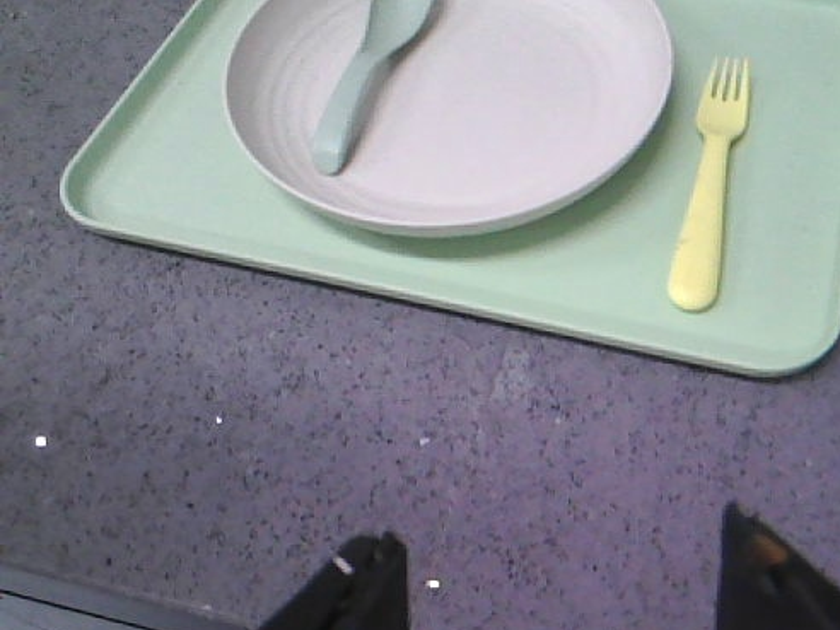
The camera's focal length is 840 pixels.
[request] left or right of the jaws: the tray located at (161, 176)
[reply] left
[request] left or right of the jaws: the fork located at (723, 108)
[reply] right
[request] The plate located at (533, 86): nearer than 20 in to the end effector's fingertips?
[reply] yes
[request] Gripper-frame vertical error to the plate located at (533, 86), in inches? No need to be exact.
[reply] You'd move 2 in up.
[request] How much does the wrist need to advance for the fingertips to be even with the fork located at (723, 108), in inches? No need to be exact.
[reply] 14 in or so.
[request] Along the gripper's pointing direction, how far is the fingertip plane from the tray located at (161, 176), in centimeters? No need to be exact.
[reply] Roughly 33 cm ahead of the tips.
